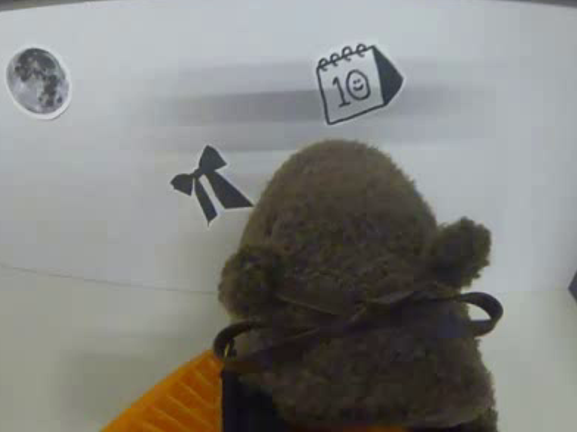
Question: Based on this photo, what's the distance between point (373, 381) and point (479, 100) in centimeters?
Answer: 17.2

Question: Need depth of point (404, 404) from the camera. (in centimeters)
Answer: 10.0

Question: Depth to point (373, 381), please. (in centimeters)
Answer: 10.4

